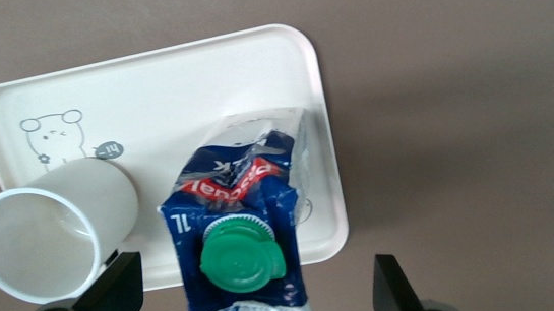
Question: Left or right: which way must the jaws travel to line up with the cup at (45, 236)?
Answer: That's left.

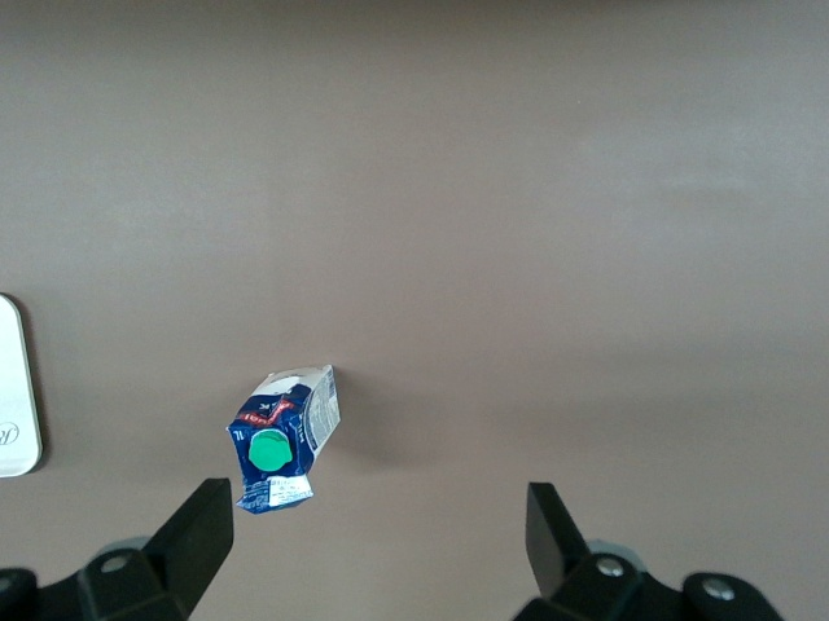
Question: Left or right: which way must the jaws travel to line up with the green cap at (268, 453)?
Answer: That's left.

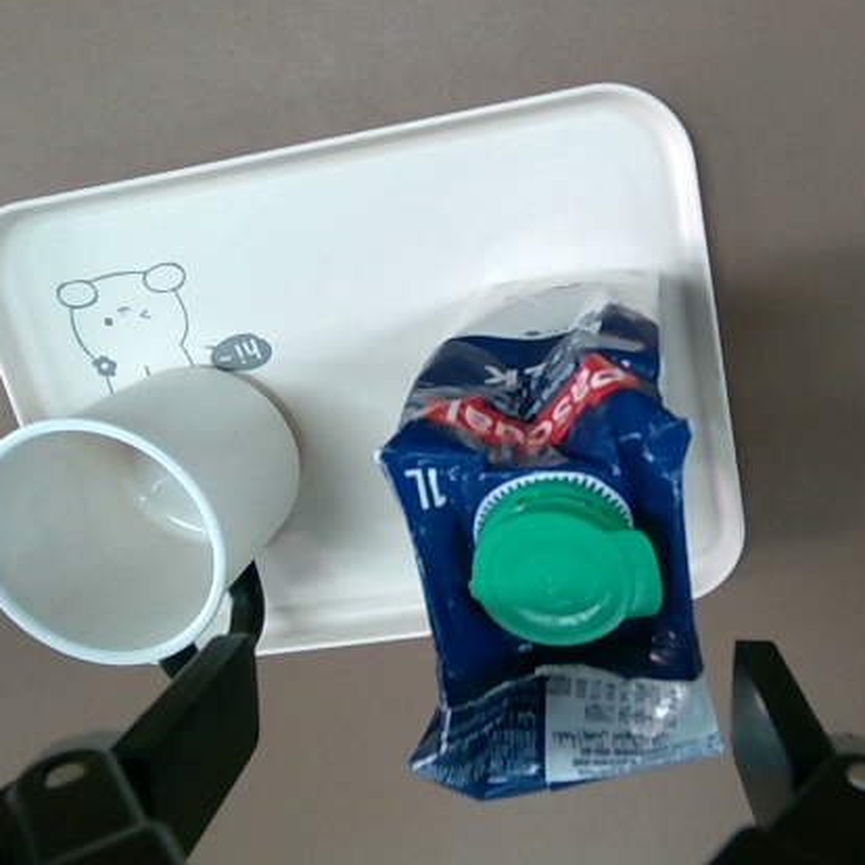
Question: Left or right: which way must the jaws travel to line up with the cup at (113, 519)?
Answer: That's left.

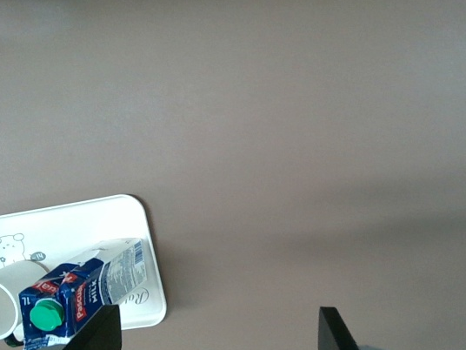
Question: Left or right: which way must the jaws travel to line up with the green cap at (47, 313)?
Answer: That's left.

